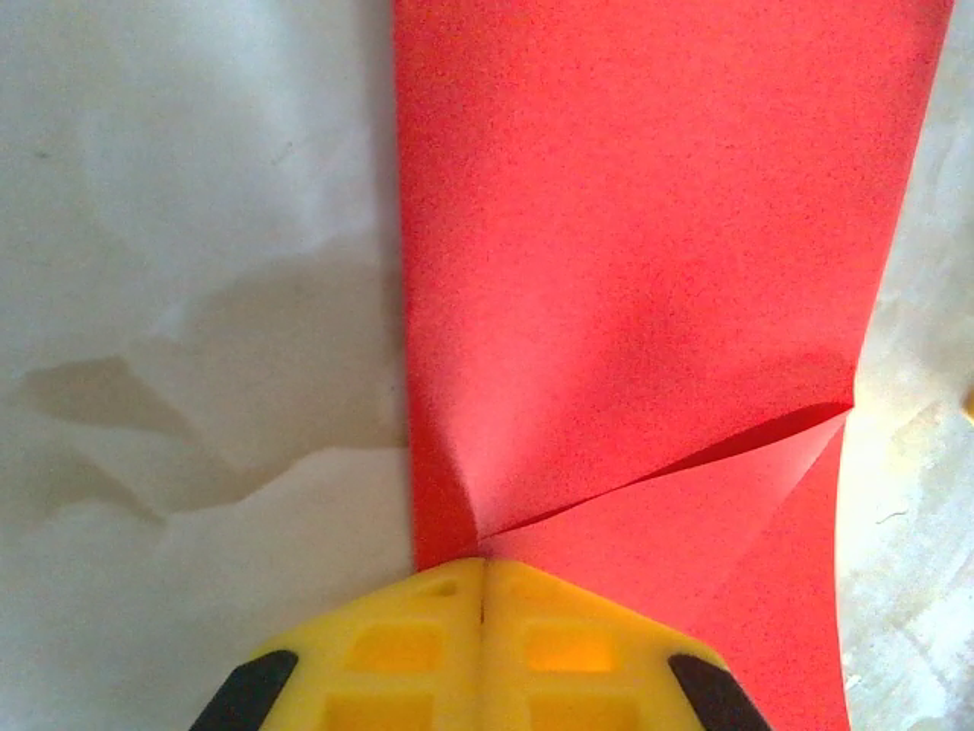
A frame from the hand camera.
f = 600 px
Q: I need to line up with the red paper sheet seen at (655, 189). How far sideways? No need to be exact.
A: 23 millimetres to the right.
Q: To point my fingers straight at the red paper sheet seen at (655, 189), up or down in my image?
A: Up.
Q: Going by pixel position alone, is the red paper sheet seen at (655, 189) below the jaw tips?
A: No.
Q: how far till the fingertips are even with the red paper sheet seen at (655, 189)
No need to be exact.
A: 15 millimetres.
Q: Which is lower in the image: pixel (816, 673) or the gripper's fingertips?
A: Pixel (816, 673).
